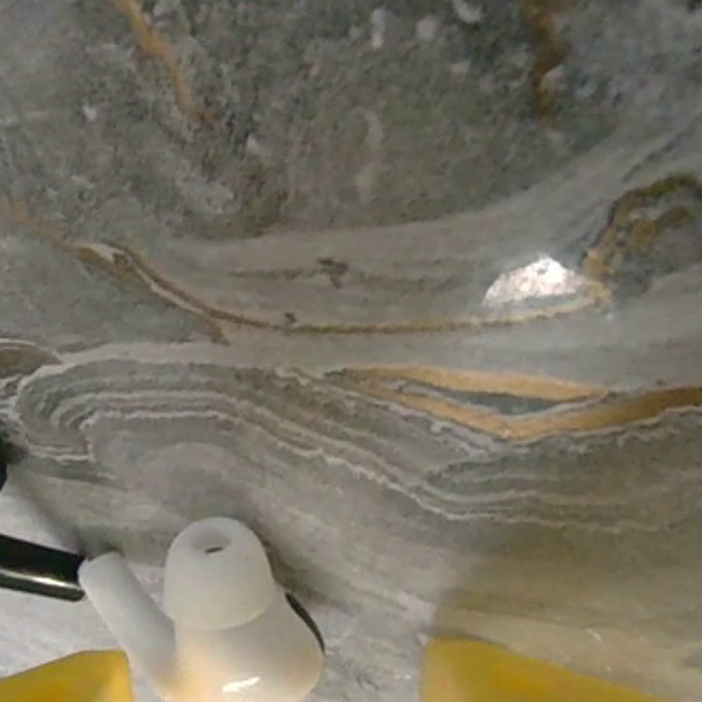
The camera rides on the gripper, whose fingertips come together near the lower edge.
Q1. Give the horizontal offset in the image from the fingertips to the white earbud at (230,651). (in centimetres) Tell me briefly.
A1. From here, 0.5 cm left.

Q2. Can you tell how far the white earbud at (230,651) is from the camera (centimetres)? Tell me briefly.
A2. Close to 9.3 cm.

